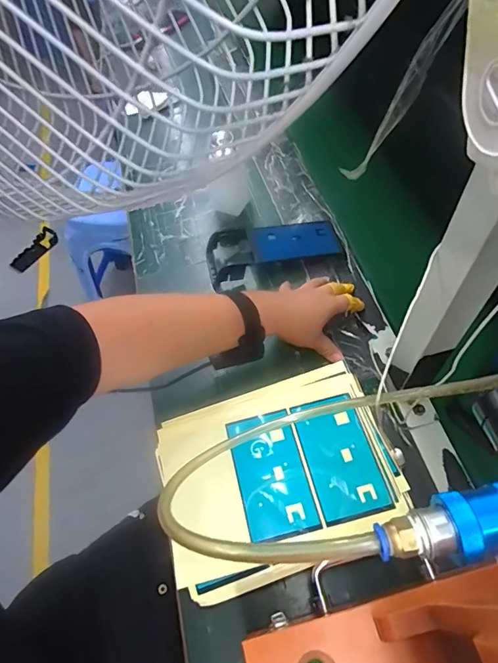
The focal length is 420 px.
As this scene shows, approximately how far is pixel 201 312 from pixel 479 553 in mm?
327

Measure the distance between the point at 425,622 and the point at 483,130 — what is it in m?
0.314

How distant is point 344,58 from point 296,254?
545 mm

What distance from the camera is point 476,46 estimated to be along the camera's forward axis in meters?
0.207

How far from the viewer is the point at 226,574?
0.400 metres

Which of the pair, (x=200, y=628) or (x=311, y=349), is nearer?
(x=200, y=628)

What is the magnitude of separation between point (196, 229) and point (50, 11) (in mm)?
547

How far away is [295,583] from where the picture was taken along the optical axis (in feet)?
1.462

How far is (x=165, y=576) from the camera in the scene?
1.741 ft

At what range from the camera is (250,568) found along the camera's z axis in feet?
1.317

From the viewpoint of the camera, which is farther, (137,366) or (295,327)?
(295,327)

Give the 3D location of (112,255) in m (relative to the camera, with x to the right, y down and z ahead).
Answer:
(-0.419, -0.233, 1.294)

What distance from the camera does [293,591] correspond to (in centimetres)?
44.2

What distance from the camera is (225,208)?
0.754 m

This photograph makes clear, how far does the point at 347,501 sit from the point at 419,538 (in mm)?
268

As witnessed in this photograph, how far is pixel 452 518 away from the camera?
0.563 feet

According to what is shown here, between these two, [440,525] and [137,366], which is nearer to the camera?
[440,525]

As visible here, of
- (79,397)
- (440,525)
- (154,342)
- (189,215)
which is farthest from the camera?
(189,215)

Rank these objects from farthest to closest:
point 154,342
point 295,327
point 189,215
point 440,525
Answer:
point 189,215
point 295,327
point 154,342
point 440,525

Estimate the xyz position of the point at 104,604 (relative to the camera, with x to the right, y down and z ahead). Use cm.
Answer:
(-17.3, 32.9, 50.5)

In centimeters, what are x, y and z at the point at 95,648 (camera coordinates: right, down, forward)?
(-17.5, 36.1, 47.9)

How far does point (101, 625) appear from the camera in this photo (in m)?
0.493

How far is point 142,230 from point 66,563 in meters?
0.535
